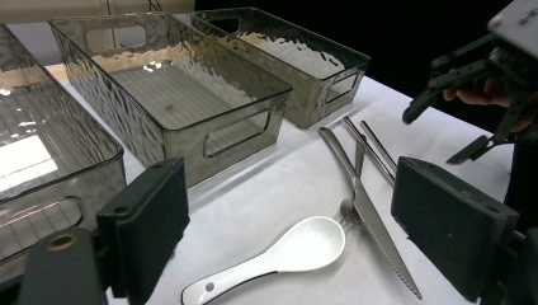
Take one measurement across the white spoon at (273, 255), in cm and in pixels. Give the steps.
Real size: about 12.4 cm
Edges: (192, 283), (342, 233)
Size in the image = sqrt((342 - 192)^2 + (283 - 233)^2) = 158 px
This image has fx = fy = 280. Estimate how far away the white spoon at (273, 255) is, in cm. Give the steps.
Depth = focal length * real size / size in the image = 280 * 12.4 / 158 = 22.0 cm
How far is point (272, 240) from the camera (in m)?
0.239
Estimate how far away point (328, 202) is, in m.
0.285
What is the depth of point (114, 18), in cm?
36.7
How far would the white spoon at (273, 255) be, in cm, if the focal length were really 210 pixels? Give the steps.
Depth = focal length * real size / size in the image = 210 * 12.4 / 158 = 16.5 cm
